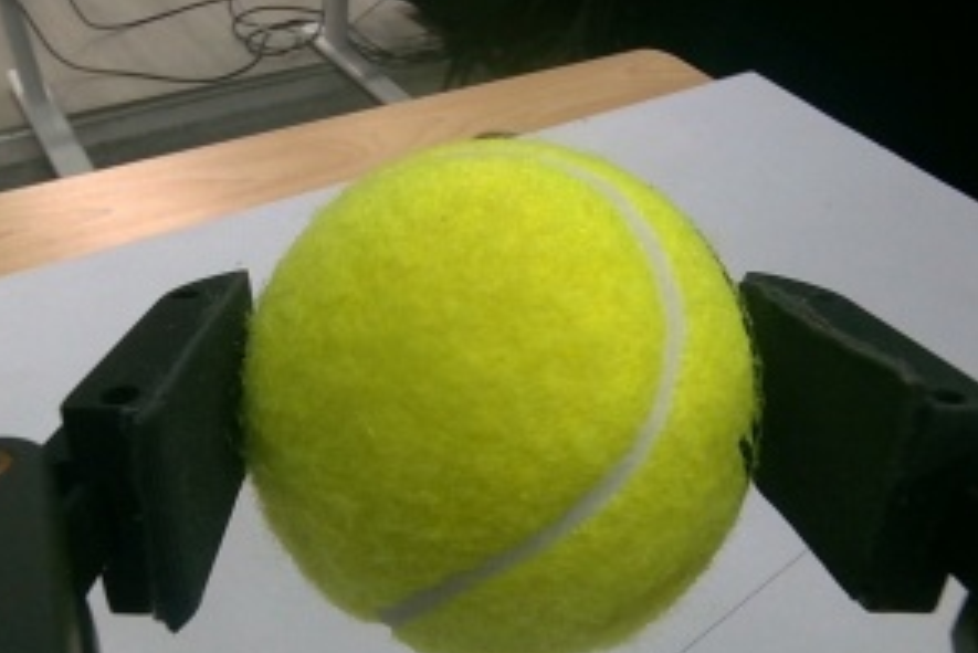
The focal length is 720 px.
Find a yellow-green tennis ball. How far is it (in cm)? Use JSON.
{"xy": [502, 366], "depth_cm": 7.9}
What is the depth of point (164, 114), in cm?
167.9
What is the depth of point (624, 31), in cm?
150.8
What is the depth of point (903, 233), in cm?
45.7
